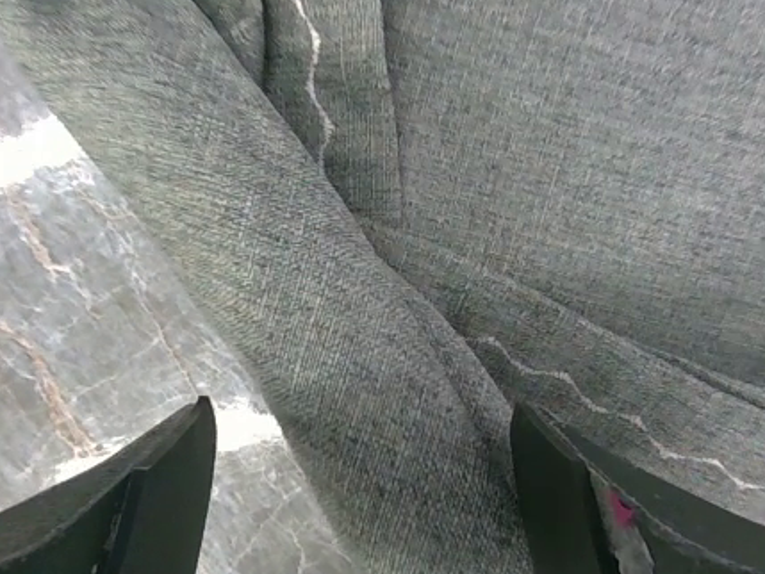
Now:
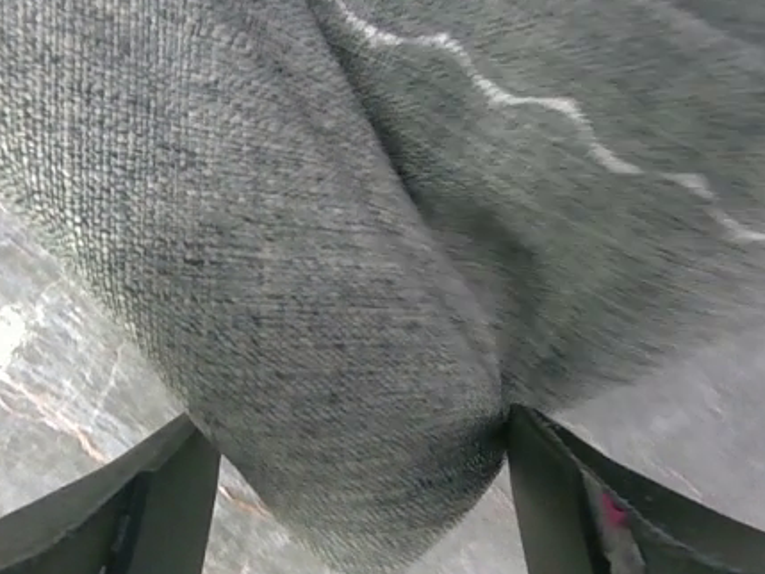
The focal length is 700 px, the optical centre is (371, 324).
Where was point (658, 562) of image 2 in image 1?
on the gripper
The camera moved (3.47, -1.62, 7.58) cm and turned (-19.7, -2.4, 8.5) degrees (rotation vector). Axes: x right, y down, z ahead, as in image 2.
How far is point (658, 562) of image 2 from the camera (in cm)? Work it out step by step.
Same point in image 1: it moves with the camera, so can't triangulate
Depth by eye ~ 7.2 cm
